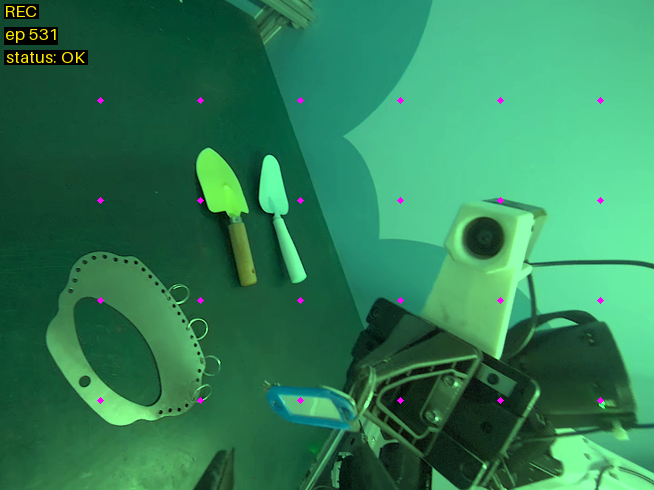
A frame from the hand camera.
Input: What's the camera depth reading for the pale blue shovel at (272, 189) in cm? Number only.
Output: 50.9
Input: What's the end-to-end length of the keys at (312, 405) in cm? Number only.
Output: 4.0
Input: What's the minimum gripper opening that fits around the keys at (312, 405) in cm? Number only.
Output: 1.7
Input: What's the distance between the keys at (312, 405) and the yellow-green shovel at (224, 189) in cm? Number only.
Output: 35.1
